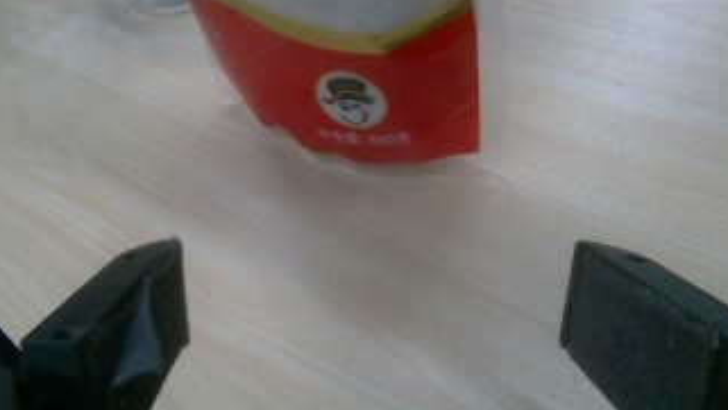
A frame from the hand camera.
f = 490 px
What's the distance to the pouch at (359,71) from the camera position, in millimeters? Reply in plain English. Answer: Seen from the camera, the pouch at (359,71) lies at a depth of 138 millimeters.
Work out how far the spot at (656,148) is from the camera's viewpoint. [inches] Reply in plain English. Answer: The spot at (656,148) sits 6.7 inches from the camera.
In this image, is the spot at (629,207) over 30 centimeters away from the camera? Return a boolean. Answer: False
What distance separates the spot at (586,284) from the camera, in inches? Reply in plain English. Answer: The camera is separated from the spot at (586,284) by 3.7 inches.
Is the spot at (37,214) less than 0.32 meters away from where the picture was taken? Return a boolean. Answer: True
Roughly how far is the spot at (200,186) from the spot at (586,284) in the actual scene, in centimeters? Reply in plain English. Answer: The vector from the spot at (200,186) to the spot at (586,284) has a length of 14.7 centimeters.
